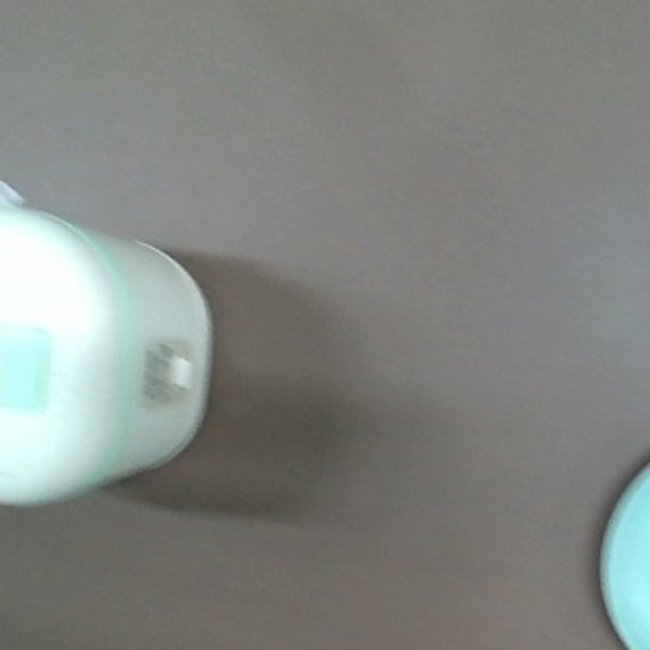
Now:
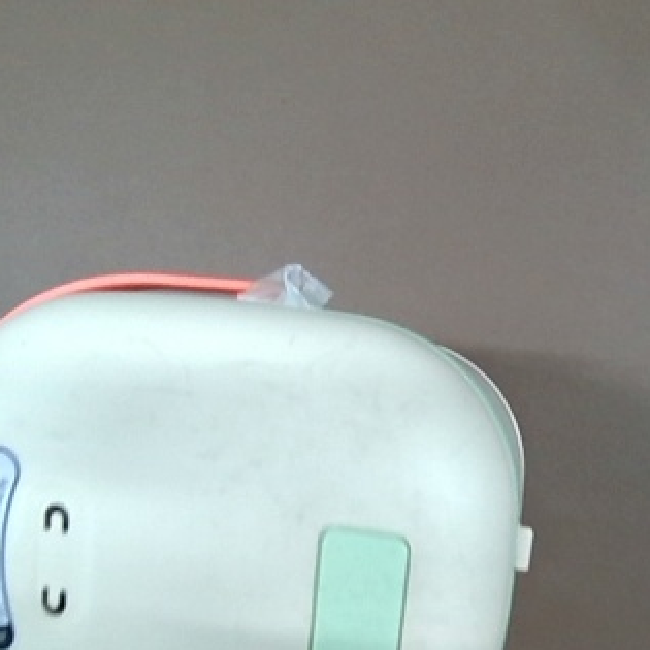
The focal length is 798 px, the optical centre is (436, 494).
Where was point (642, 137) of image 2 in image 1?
[292, 115]
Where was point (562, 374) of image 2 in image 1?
[244, 274]
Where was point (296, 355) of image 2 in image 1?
out of view
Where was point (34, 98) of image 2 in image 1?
out of view
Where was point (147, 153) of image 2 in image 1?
out of view
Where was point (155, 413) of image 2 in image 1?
out of view
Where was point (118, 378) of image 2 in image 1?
out of view
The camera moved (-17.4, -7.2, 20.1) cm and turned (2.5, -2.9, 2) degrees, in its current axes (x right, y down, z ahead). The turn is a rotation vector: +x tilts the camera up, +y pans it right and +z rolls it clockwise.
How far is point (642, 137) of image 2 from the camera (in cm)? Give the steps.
Match in image 1: (292, 115)
Lens distortion: small
Without the rotation = (292, 115) rotated by (-2.5, 2.9, -2) degrees = (324, 164)
Parallax in x = 324 − 642 = -318 px
Pixels from centre = 324 − 436 = -112 px
Depth = (focal length × move right − pixels from centre × move ahead) ÷ parallax = (798 × (-17.4) − (-112) × 20.1) ÷ (-318) = (-13885.2 − (-2251.2)) ÷ (-318) = -11634 ÷ (-318) = 36.6 cm
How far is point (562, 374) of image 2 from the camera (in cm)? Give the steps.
Match in image 1: (244, 274)
Lens distortion: small
Without the rotation = (244, 274) rotated by (-2.5, 2.9, -2) degrees = (281, 319)
Parallax in x = 281 − 562 = -281 px
Pixels from centre = 281 − 436 = -155 px
Depth = (focal length × move right − pixels from centre × move ahead) ÷ parallax = (798 × (-17.4) − (-155) × 20.1) ÷ (-281) = (-13885.2 − (-3115.5)) ÷ (-281) = -10769.7 ÷ (-281) = 38.3 cm
